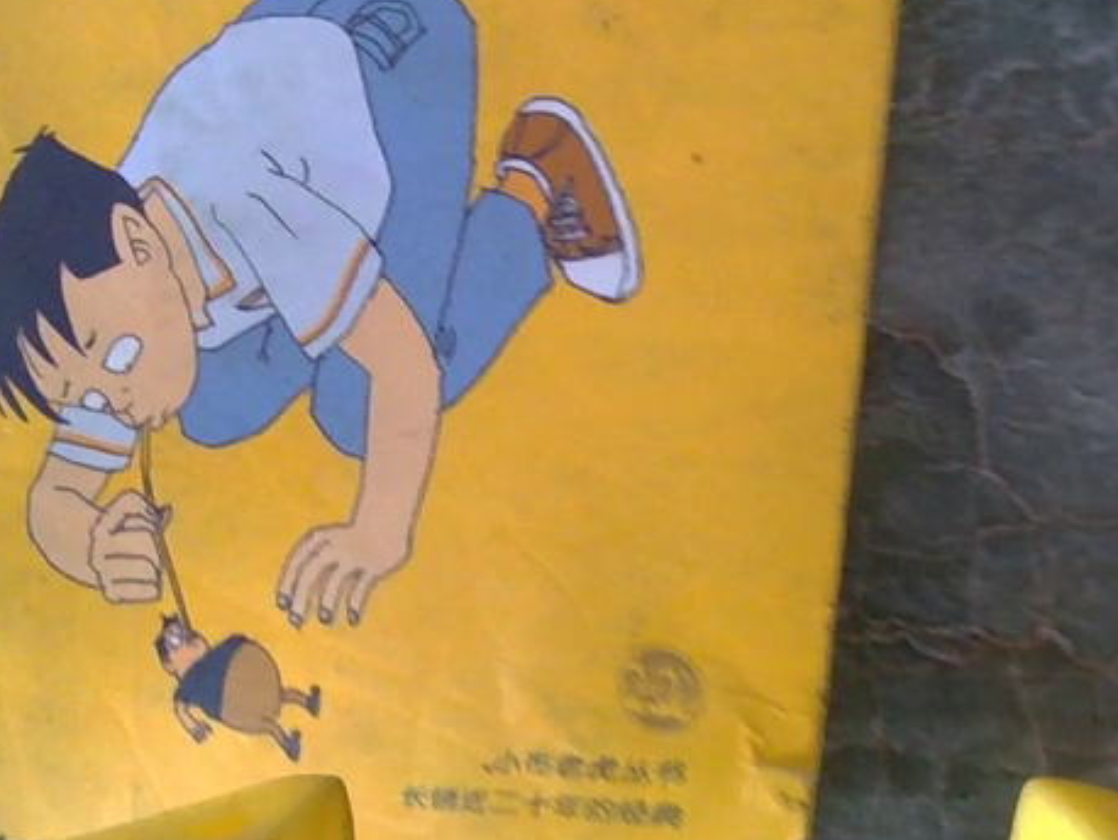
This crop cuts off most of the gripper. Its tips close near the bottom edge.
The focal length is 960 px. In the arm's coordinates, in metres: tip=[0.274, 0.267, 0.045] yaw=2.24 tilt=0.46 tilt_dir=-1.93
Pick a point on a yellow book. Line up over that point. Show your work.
Yellow book: pixel (382, 255)
Where the gripper would land: (710, 781)
Gap right in the image ~ -0.039 m
Gap up in the image ~ 0.059 m
Image right, in the arm's axes = (cos(yaw), sin(yaw)) = (cos(2.24), sin(2.24)) = (-0.620, 0.784)
Image up, in the arm's axes = (-sin(yaw), cos(yaw)) = (-0.784, -0.620)
Move = gap right * image right + gap up * image up = -0.039 * (-0.620, 0.784) + 0.059 * (-0.784, -0.620) = (-0.022, -0.067) m
New position = tip + move = (0.274, 0.267) + (-0.022, -0.067) = (0.252, 0.200) m
Distance to move = sqrt((-0.022)**2 + (-0.067)**2) = 0.071 m
Lined up before moving (within 0.02 m)? 0.071 >= 0.02, so no
